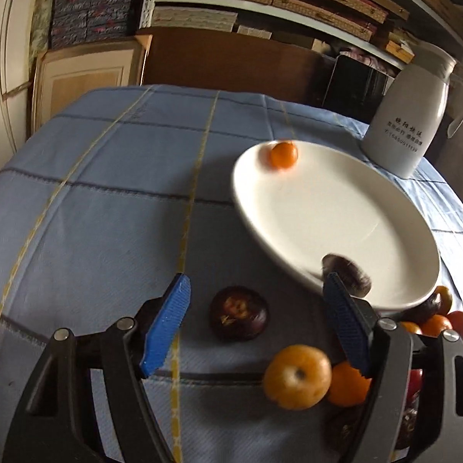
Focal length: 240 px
Suppose the tall white thermos jug were placed in the dark purple fruit located at (347, 274)'s spot. Would it appear smaller in the camera image than it does now?
no
Suppose the dark mangosteen and the small orange located at (284, 155) were aligned directly in front of the lens, one behind the other. Which would be hidden, the dark mangosteen or the small orange located at (284, 155)?
the small orange
If y coordinates were measured upward from the bottom edge of the photo, which of the dark mangosteen or the small orange located at (284, 155) would have the smaller y?
the dark mangosteen
If the tall white thermos jug were moved slightly leftward in the frame, would it get farther from the yellow-orange fruit located at (296, 377) in the image?
no
If a scanner swept across the photo starting from its right edge, which would it reach first, the yellow-orange fruit located at (296, 377) or the tall white thermos jug?
the tall white thermos jug
In a NumPy image array indexed as img[row, col] with row 0 at the top, is the row index of the yellow-orange fruit located at (296, 377) smaller than that of the small orange located at (284, 155)?
no
